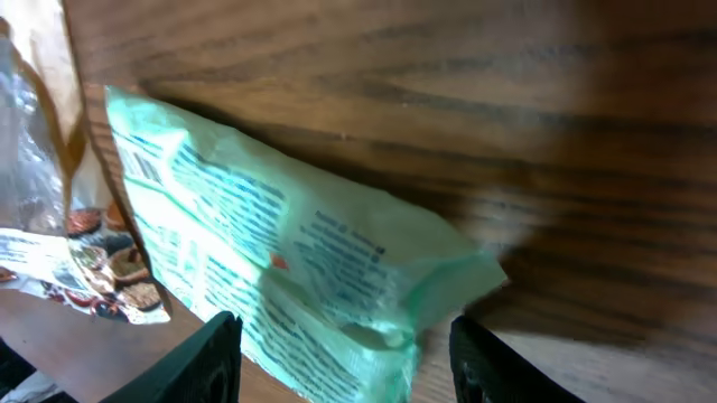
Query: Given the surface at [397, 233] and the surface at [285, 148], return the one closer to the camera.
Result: The surface at [397, 233].
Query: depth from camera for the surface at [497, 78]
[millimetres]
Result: 71 mm.
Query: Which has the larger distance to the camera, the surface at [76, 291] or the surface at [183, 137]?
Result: The surface at [76, 291].
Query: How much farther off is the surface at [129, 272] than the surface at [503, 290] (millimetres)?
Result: 90 mm.
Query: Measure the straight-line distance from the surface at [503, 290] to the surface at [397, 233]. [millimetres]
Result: 34 mm.
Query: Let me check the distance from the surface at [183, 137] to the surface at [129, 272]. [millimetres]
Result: 116 mm.
